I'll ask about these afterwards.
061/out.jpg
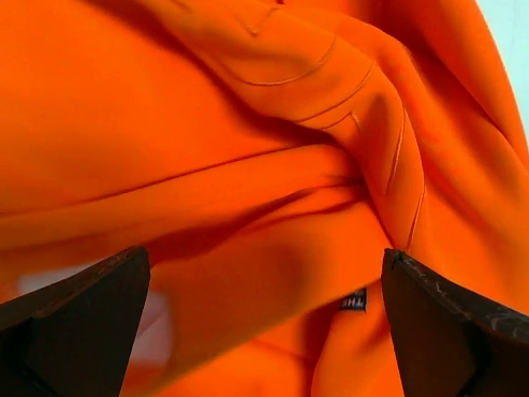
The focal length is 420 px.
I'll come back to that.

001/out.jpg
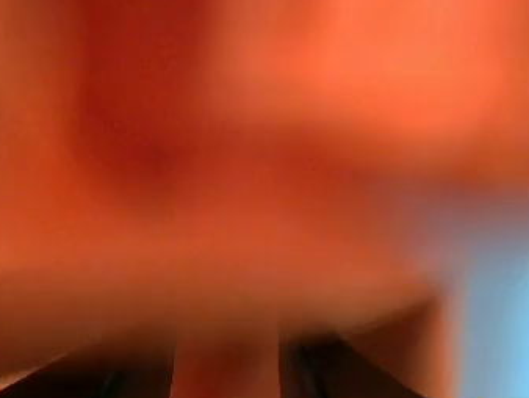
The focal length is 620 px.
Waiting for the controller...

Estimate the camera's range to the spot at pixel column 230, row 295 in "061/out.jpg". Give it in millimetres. about 213 mm
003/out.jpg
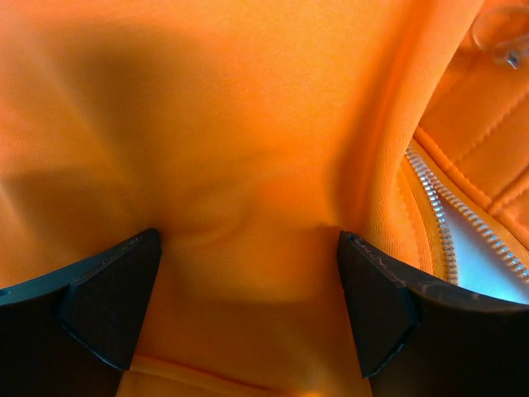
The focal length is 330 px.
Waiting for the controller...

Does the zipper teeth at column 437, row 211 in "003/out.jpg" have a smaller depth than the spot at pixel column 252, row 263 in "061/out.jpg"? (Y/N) Y
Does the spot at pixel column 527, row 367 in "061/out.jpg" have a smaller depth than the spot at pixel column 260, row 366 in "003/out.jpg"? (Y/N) Y
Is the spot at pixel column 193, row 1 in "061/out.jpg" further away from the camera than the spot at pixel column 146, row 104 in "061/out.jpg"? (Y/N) N
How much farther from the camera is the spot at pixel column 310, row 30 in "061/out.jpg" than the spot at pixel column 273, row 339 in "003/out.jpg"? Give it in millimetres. 35 mm
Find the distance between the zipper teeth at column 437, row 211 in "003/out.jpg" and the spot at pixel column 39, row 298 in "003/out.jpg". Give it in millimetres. about 148 mm
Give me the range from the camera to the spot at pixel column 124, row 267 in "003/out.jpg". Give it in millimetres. about 114 mm
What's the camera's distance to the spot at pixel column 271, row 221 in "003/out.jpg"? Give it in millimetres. about 142 mm
